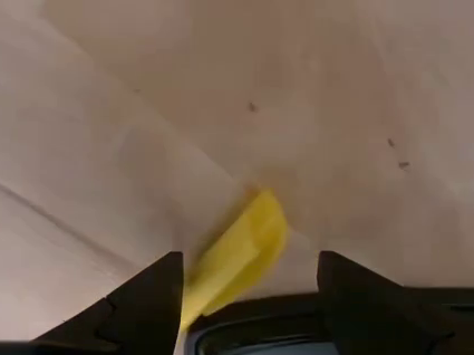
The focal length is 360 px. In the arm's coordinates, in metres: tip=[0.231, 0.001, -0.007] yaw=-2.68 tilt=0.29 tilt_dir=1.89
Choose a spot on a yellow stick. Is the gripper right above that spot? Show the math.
Yellow stick: at (237, 251)
Spot straight below the gripper: (257, 265)
Offset right in the picture ≈ -0.006 m
Offset up in the picture ≈ 0.005 m
Picture right, in the arm's axes = (cos(yaw), sin(yaw)) = (cos(-2.68), sin(-2.68)) = (-0.895, -0.445)
Picture up, in the arm's axes = (-sin(yaw), cos(yaw)) = (0.445, -0.895)
Move = offset right * picture right + offset up * picture up = -0.006 * (-0.895, -0.445) + 0.005 * (0.445, -0.895) = (0.008, -0.002) m
Target = tip + move = (0.231, 0.001) + (0.008, -0.002) = (0.239, -0.001) m
Length of the move = sqrt(0.008^2 + (-0.002)^2) = 0.008 m
Lined up (within 0.02 m)? 0.008 < 0.02, so yes
